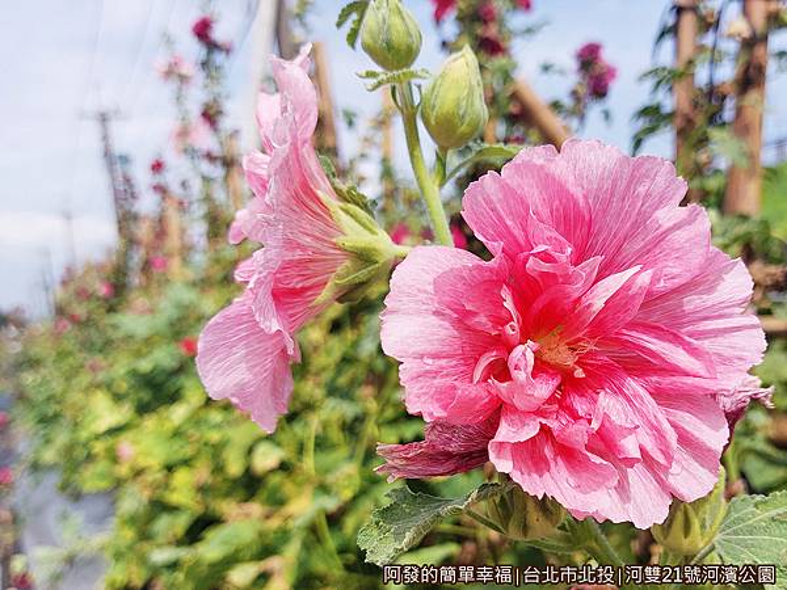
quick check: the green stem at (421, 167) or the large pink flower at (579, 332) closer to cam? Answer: the large pink flower
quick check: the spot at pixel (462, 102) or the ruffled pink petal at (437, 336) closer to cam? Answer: the ruffled pink petal at (437, 336)
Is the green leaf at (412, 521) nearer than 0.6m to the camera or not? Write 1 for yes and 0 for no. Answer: 1
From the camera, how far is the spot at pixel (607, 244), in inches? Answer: about 10.7in
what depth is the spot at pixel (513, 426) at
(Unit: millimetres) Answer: about 255mm
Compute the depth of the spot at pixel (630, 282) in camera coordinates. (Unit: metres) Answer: about 0.261m
